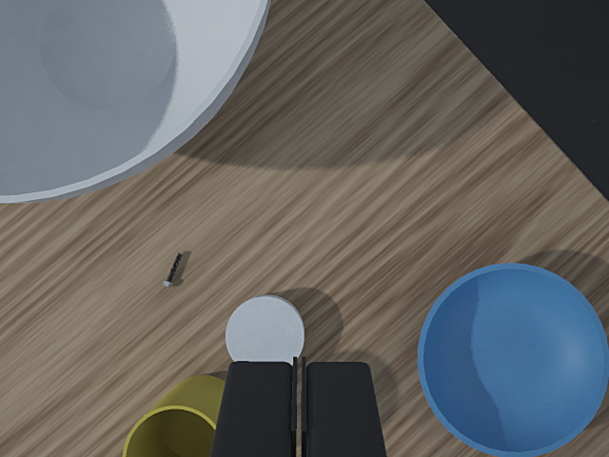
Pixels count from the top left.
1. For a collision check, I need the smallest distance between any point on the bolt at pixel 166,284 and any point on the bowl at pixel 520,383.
13.4 cm.
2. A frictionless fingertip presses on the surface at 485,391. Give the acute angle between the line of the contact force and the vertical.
1°.
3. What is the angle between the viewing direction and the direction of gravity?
4°.
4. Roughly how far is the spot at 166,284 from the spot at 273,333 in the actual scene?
6.5 cm.
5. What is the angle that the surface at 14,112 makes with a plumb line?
45°.
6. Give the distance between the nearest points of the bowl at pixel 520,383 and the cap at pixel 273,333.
5.8 cm.
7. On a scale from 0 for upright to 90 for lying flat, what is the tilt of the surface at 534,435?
33°.
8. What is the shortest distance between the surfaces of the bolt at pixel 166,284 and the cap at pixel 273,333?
3.7 cm.
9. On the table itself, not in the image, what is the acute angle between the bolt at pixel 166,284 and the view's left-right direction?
68°.
